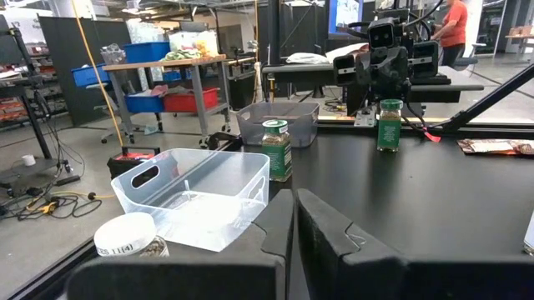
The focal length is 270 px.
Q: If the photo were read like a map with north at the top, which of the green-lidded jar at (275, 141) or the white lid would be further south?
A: the white lid
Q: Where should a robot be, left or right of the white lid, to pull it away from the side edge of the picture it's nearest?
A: right
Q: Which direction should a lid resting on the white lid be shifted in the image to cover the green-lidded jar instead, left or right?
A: right
